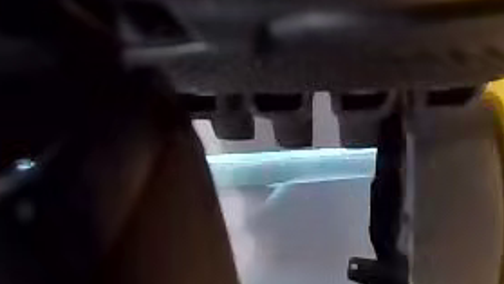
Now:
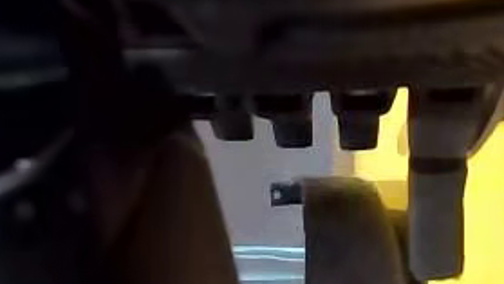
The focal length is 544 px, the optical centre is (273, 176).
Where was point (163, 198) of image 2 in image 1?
on the gripper
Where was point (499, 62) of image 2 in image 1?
on the gripper
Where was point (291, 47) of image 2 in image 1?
on the gripper
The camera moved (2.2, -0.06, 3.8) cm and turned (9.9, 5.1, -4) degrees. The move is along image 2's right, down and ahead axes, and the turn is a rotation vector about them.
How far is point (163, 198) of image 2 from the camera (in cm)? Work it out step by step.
Same point in image 1: it moves with the camera, so can't triangulate
Depth ≈ 5.9 cm
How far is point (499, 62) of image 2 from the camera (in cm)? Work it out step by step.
Same point in image 1: it moves with the camera, so can't triangulate
Depth ≈ 5.6 cm
